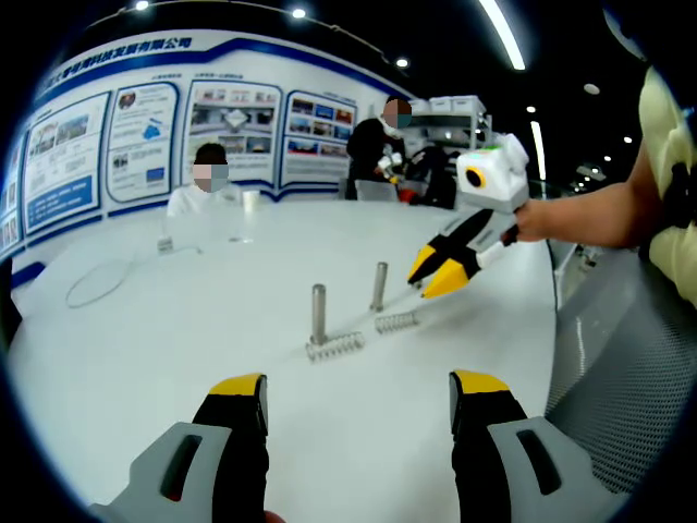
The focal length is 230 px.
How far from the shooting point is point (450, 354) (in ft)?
0.67

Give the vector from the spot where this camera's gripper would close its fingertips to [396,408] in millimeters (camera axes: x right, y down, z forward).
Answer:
(29, 46, 31)

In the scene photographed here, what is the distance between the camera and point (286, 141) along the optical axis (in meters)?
2.09

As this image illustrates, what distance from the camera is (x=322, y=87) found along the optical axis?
2.03m

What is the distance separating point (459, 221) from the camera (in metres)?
0.25

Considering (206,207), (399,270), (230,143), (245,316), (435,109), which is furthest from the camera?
(435,109)

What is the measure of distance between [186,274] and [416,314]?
0.35m

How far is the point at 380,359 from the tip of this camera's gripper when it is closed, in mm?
88

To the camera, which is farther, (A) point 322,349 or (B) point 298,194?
(B) point 298,194

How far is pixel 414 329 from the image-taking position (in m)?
0.24

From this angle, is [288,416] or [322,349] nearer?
[288,416]

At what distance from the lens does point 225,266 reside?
34.8 cm

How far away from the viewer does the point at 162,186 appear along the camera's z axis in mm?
1426

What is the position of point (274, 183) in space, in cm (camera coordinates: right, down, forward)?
(-82.1, -87.7, 221.7)

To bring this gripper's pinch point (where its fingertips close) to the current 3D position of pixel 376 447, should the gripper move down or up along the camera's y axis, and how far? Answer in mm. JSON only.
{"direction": "down", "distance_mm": 58}

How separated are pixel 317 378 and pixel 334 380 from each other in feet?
0.05

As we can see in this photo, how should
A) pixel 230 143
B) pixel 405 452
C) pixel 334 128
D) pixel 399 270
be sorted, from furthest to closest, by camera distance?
pixel 334 128
pixel 230 143
pixel 399 270
pixel 405 452

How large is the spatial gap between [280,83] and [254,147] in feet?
2.51

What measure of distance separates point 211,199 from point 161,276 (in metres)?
0.98

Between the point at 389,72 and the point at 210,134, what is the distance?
2.58m

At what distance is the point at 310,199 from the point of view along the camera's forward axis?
2579 millimetres

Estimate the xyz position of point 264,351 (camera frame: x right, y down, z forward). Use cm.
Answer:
(-8.1, 7.7, 18.9)

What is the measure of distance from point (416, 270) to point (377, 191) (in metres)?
1.32

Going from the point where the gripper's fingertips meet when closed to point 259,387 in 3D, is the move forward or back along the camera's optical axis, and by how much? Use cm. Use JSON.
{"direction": "back", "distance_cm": 3.0}

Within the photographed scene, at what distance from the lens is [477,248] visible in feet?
0.68

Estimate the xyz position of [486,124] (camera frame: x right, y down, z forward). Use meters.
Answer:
(1.592, -1.701, 2.031)

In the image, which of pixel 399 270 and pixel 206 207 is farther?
pixel 206 207
